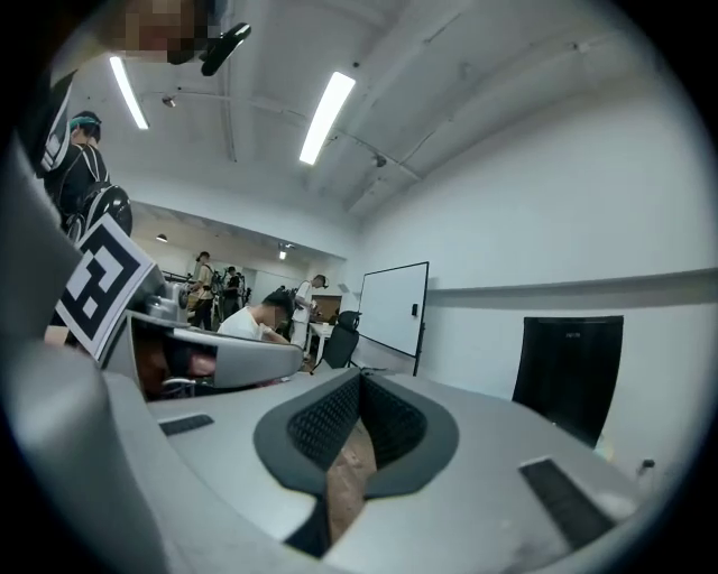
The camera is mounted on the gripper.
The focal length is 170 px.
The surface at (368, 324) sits 216cm from the camera.
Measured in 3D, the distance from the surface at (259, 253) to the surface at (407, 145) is 474cm.
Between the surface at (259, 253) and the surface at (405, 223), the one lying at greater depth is the surface at (259, 253).
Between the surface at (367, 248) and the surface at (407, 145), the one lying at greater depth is the surface at (367, 248).
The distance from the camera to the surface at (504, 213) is 103cm.
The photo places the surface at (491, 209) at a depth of 113cm.
